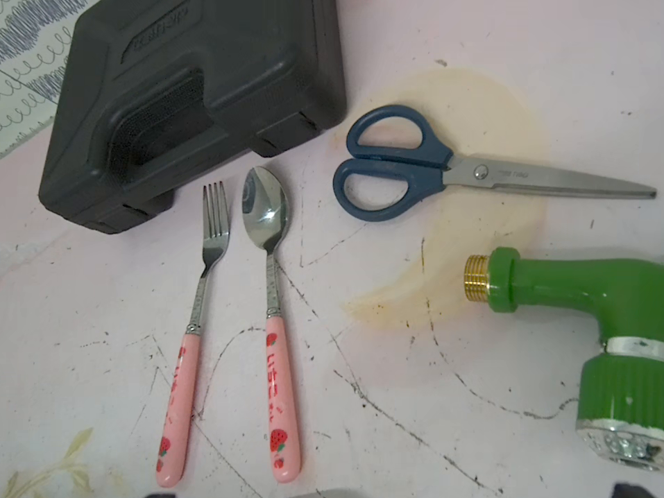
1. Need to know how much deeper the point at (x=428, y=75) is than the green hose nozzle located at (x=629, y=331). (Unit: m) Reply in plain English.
Relative to the green hose nozzle located at (x=629, y=331), the point at (x=428, y=75) is further back by 0.126 m.
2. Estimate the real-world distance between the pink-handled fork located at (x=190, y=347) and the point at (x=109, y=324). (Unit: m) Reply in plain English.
distance from the pink-handled fork located at (x=190, y=347) to the point at (x=109, y=324) is roughly 0.104 m
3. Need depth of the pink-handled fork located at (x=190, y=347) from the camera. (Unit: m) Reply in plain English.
Relative to the camera, the pink-handled fork located at (x=190, y=347) sits at a depth of 0.307 m.
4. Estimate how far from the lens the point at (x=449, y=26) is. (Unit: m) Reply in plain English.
From the lens, the point at (x=449, y=26) is about 0.286 m away.
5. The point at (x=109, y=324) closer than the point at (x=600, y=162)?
No
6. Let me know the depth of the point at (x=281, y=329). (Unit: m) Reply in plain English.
Seen from the camera, the point at (x=281, y=329) lies at a depth of 0.274 m.
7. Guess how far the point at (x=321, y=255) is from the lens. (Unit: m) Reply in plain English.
From the viewpoint of this photo, the point at (x=321, y=255) is 0.283 m away.
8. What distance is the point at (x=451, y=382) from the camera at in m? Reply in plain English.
Along the camera's viewing axis, the point at (x=451, y=382) is 0.213 m out.
